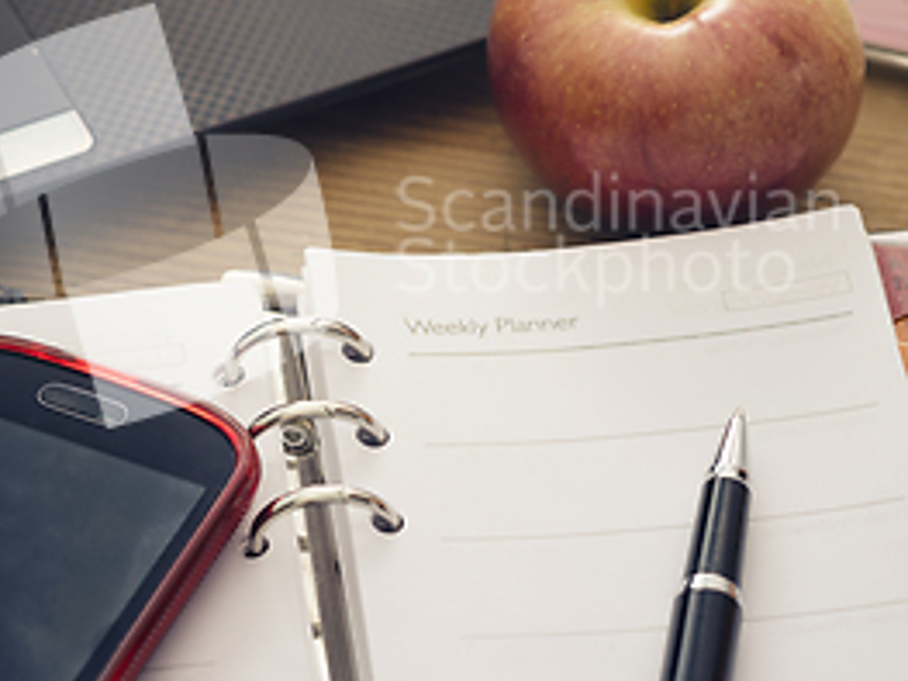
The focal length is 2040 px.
i need the depth for the red and yellow apple @ (674, 63)
Give it in inches. 16.2
